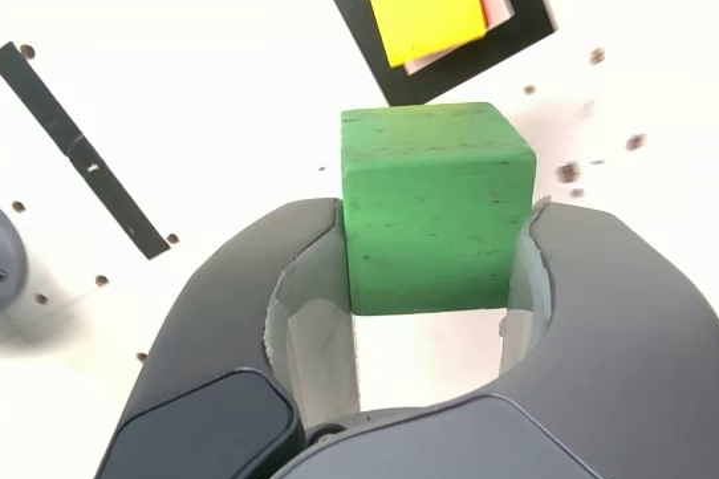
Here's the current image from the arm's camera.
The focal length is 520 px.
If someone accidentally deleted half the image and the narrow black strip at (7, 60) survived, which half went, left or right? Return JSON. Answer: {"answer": "right"}
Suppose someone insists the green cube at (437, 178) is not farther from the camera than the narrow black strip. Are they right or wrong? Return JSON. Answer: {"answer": "right"}
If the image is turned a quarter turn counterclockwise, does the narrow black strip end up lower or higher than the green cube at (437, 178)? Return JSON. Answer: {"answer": "lower"}
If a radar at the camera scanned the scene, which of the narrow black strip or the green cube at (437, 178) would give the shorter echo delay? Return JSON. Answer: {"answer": "the green cube"}
